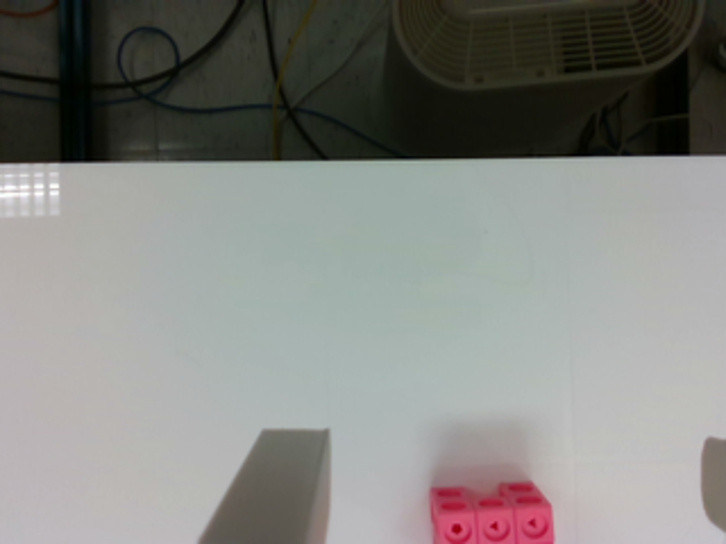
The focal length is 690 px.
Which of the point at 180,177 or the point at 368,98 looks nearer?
the point at 180,177

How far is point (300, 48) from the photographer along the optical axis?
1373 mm

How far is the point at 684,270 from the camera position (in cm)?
39.6

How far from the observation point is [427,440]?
1.300 ft

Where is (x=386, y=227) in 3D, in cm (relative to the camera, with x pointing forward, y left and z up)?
(39.5, -1.2, 2.4)

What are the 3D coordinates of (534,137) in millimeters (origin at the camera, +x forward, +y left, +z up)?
(1264, -307, 242)

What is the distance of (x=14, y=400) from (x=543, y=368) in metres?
0.298

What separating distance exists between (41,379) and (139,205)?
112 millimetres

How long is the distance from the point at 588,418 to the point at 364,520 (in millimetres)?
140

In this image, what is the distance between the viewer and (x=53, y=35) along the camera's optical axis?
1.351 metres

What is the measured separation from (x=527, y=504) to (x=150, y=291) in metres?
0.235

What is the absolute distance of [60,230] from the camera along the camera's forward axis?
0.392m

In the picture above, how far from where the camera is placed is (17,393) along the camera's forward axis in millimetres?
393

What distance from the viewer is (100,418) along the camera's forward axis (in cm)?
39.4

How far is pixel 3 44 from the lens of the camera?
1.350 m

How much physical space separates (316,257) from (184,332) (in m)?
0.085

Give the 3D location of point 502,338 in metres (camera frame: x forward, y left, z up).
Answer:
(0.396, -0.078, -0.039)

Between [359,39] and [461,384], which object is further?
[359,39]

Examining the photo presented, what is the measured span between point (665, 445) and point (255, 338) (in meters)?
0.240

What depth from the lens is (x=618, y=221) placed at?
0.396m

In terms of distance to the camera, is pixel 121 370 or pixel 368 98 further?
pixel 368 98
